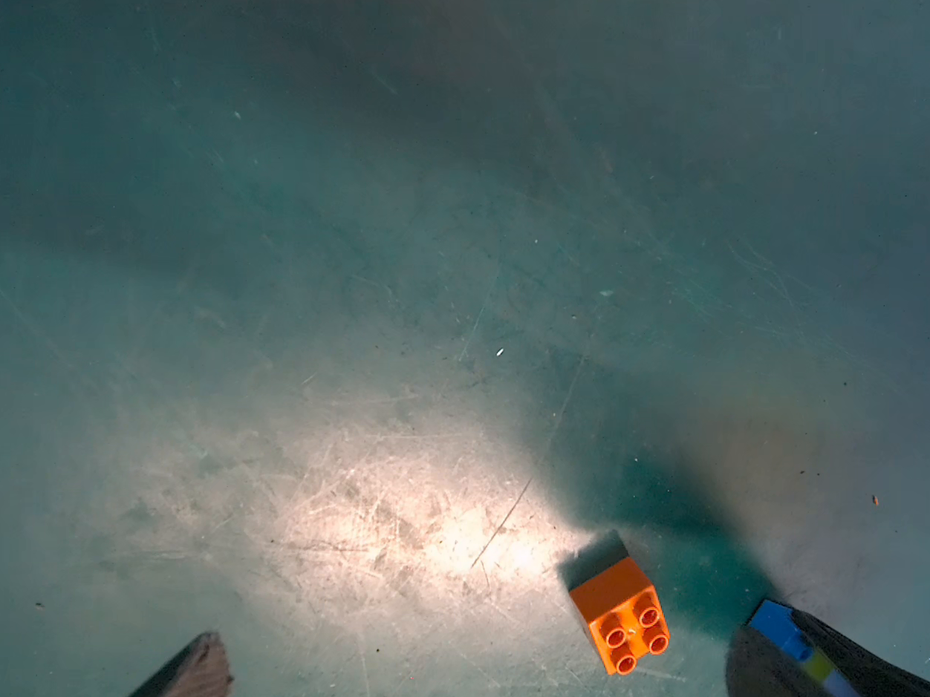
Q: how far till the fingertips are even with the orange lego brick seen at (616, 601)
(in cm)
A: 7.8 cm
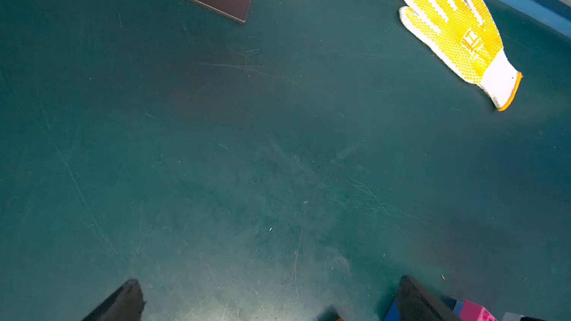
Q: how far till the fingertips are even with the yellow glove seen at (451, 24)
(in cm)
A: 31.0 cm
